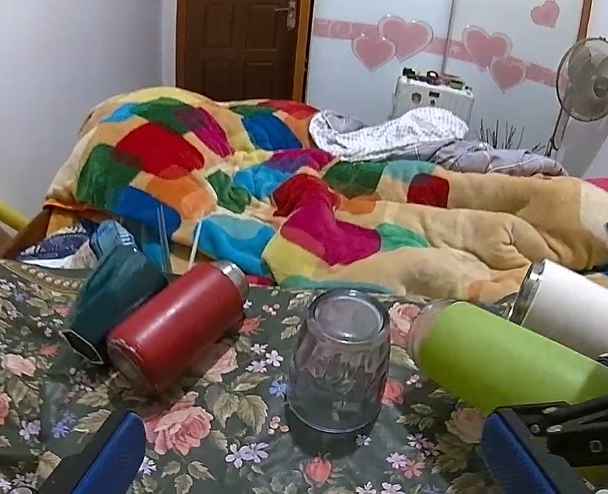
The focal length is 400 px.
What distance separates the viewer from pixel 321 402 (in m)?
0.258

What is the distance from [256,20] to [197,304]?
104.84 inches

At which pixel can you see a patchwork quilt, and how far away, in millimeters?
(312, 203), 673 millimeters

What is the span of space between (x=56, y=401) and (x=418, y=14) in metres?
2.210

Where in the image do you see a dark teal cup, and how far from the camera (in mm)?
(108,294), 297 mm

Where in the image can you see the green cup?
[501,359]

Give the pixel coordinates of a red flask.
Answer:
(176, 336)

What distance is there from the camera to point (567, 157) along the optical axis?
1952 mm

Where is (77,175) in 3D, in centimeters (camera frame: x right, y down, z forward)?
(-46.8, -16.1, 73.9)

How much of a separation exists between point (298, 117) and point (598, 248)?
2.665 feet

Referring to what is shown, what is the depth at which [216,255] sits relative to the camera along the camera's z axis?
60.8 cm

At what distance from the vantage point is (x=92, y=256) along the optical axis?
615 mm

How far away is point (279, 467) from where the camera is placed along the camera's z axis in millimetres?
244

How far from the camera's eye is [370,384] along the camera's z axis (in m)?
0.252

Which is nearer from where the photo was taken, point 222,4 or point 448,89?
point 448,89

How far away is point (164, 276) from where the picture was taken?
0.334 m

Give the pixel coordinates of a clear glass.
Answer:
[338, 369]

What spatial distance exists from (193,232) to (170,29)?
253.3cm

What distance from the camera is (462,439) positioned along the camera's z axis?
264mm

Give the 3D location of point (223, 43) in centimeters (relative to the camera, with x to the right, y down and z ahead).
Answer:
(-55.7, -142.9, 252.5)

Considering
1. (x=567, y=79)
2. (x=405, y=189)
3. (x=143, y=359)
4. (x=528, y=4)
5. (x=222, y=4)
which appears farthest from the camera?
(x=222, y=4)

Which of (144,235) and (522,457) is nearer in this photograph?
(522,457)
